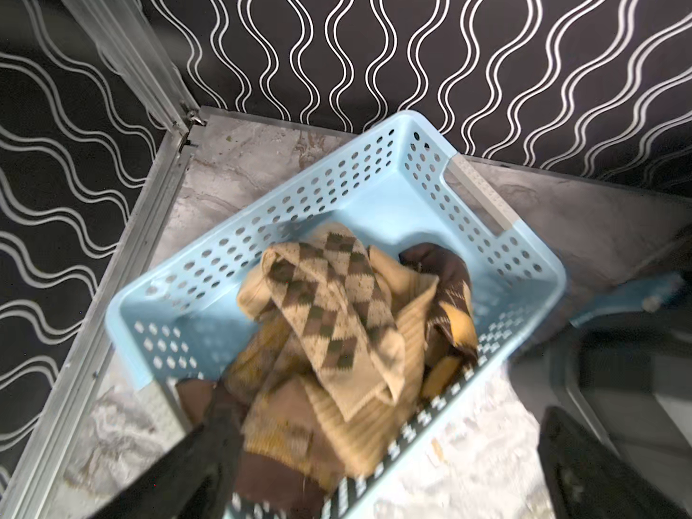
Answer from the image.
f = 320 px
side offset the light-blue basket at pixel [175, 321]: 19 centimetres to the left.
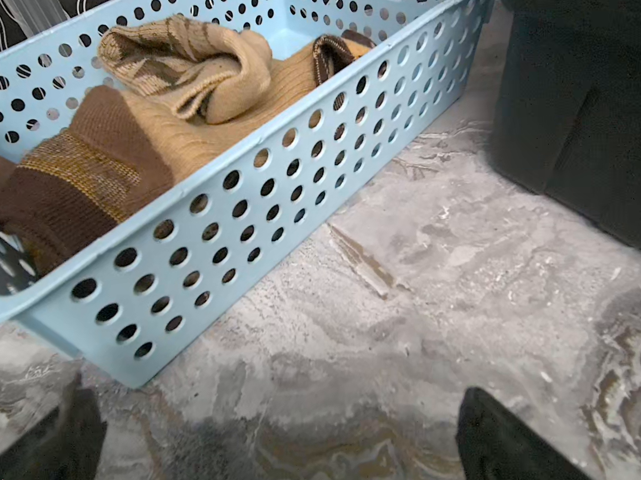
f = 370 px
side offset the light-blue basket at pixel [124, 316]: 6 centimetres to the left.
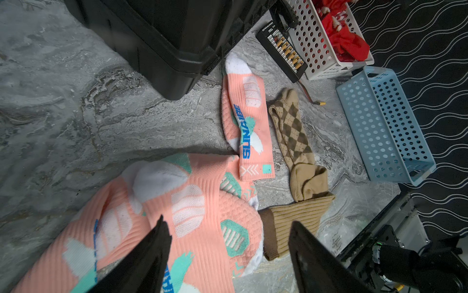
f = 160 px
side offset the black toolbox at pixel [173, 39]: 5 centimetres to the left.
